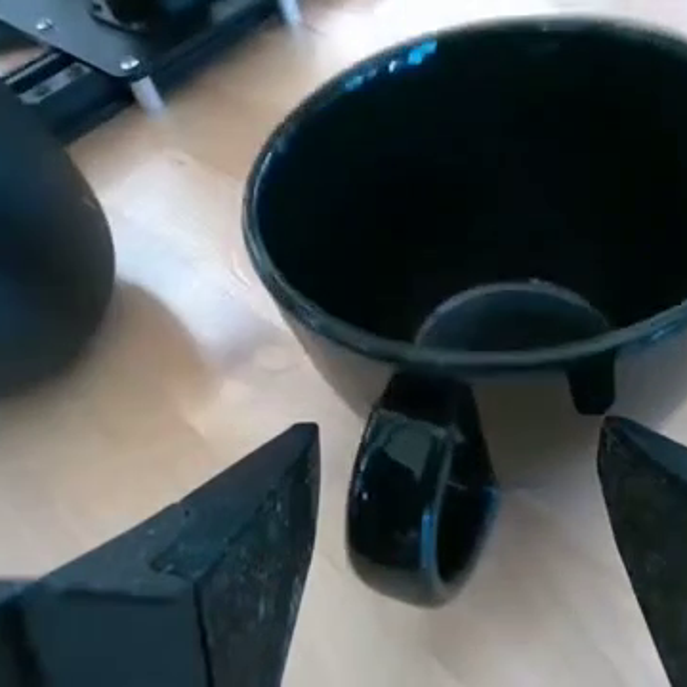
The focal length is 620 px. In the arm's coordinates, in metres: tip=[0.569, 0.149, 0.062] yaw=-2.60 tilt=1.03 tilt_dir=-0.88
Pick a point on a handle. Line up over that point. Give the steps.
Handle: pixel (426, 495)
Going straight down, the gripper lands at: (469, 457)
Offset right in the image ≈ -0.007 m
Offset up in the image ≈ -0.006 m
Image right, in the arm's axes = (cos(yaw), sin(yaw)) = (cos(-2.60), sin(-2.60)) = (-0.857, -0.516)
Image up, in the arm's axes = (-sin(yaw), cos(yaw)) = (0.516, -0.857)
Move = offset right × image right + offset up × image up = -0.007 × (-0.857, -0.516) + (-0.006) × (0.516, -0.857) = (0.003, 0.009) m
Target = tip + move = (0.569, 0.149) + (0.003, 0.009) = (0.572, 0.158) m
Length of the move = √(0.003² + 0.009²) = 0.009 m
Lined up already (within 0.02 m)? 0.009 < 0.02, so yes
